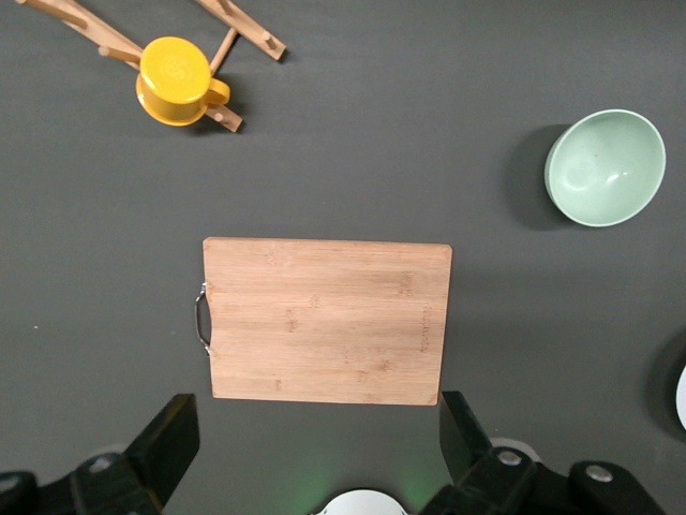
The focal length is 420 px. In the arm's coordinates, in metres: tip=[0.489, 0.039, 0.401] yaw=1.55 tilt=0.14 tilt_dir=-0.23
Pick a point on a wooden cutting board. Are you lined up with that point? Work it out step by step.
Wooden cutting board: at (319, 321)
Spot straight below the gripper: (346, 241)
Error right in the picture: about -0.041 m
Error up in the picture: about -0.112 m
Picture right, in the arm's axes = (cos(yaw), sin(yaw)) = (cos(1.55), sin(1.55)) = (0.021, 1.000)
Picture up, in the arm's axes = (-sin(yaw), cos(yaw)) = (-1.000, 0.021)
Move = error right * picture right + error up * picture up = -0.041 * (0.021, 1.000) + (-0.112) * (-1.000, 0.021) = (0.111, -0.043) m
Target = tip + move = (0.489, 0.039) + (0.111, -0.043) = (0.600, -0.004) m
Length of the move = sqrt(0.111^2 + (-0.043)^2) = 0.119 m
Lined up (within 0.02 m)? 0.119 >= 0.02, so no
